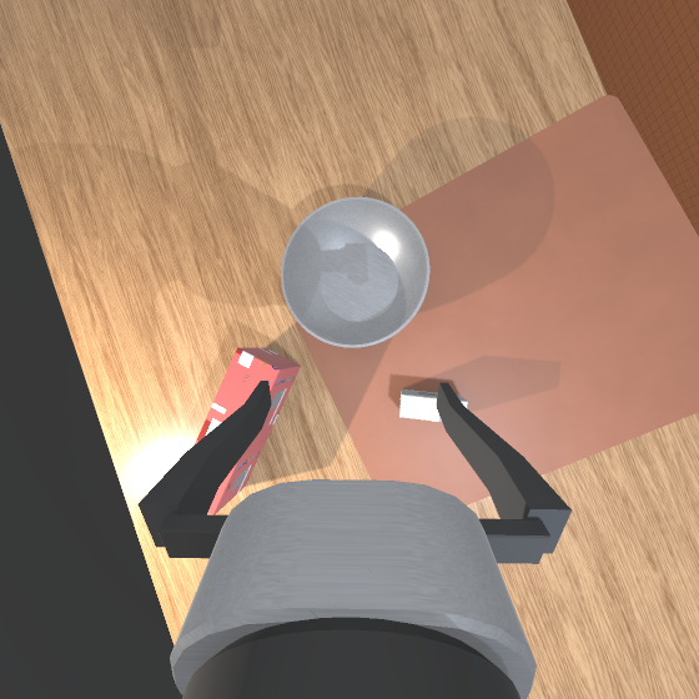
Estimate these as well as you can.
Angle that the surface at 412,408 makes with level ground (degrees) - 0 degrees
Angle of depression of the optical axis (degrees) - 81 degrees
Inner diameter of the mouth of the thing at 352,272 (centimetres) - 14 centimeters
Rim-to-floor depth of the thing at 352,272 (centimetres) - 5 centimeters
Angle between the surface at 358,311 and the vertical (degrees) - 90 degrees
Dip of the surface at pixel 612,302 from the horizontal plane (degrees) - 0 degrees
